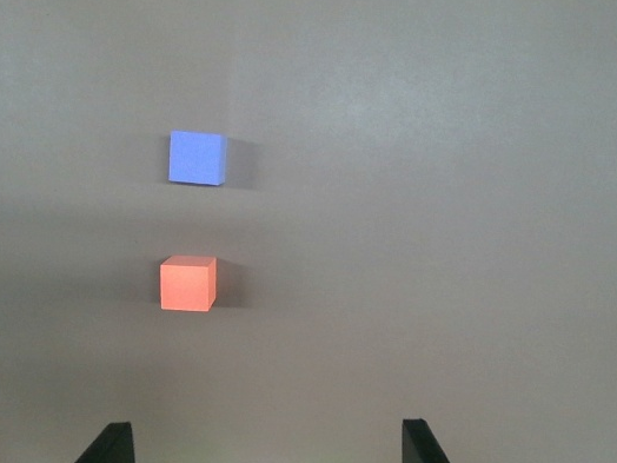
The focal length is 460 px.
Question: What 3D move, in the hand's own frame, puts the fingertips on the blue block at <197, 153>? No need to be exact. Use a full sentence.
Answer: Shift 11 centimetres to the left, 14 centimetres up and 40 centimetres forward.

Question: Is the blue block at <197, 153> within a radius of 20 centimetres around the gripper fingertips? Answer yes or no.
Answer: No.

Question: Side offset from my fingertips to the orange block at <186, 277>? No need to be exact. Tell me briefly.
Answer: Looks like 13 centimetres to the left.

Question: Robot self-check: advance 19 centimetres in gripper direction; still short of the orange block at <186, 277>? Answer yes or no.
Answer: Yes.

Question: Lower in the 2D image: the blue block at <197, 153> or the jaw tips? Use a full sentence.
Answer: The jaw tips are lower in the 2D image.

